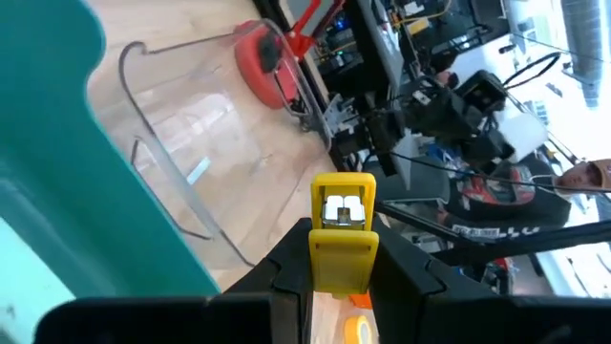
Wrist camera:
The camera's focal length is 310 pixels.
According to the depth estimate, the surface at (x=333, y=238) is 78 mm from the camera.
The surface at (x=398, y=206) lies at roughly 715 mm from the camera.
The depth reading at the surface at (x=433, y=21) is 2813 mm.
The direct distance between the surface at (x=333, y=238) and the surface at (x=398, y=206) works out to 671 mm.
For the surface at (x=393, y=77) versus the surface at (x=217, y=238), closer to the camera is the surface at (x=217, y=238).
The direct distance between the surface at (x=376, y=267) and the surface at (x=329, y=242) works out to 15 mm.
